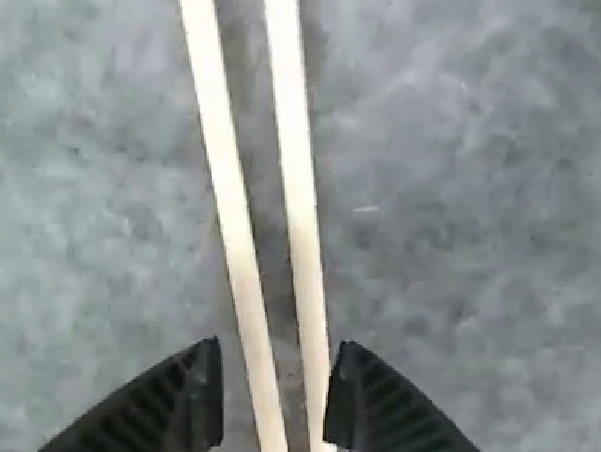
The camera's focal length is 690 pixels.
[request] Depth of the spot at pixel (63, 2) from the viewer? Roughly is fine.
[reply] 12 centimeters
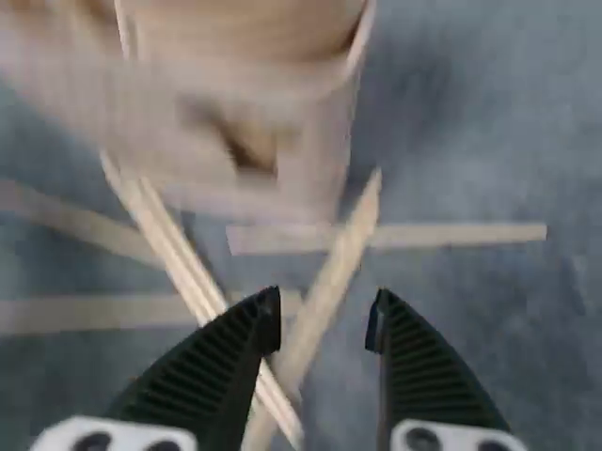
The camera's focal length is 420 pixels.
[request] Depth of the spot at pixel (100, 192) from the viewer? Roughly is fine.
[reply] 29 centimeters
